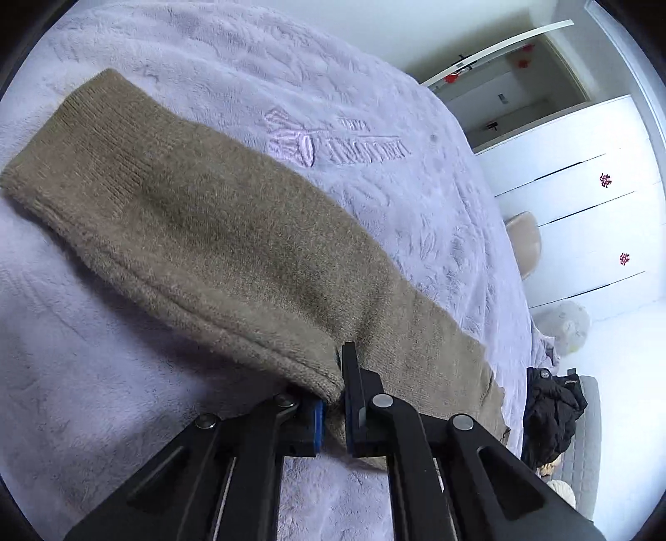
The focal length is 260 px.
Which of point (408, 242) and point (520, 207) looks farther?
point (520, 207)

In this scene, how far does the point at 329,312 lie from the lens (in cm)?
12.1

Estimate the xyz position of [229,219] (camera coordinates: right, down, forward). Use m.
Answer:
(-0.040, -0.024, 0.091)

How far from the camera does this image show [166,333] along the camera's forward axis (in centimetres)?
7.4

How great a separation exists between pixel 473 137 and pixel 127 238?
4096 mm

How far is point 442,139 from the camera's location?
50.4cm

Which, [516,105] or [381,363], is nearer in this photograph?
[381,363]

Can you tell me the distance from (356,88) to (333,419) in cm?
31.8

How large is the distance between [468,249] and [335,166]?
0.224 meters

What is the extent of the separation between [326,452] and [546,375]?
3.245 feet

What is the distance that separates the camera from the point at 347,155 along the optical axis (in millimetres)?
181

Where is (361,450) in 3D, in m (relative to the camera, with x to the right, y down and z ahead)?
(0.008, 0.051, 0.065)

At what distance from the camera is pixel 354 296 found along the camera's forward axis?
5.26 inches

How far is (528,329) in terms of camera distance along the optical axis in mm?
1004

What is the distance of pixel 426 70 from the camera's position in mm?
1408

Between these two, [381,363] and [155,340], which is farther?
[381,363]

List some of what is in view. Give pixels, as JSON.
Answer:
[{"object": "bedspread", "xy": [104, 373]}]

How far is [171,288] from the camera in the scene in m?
0.067
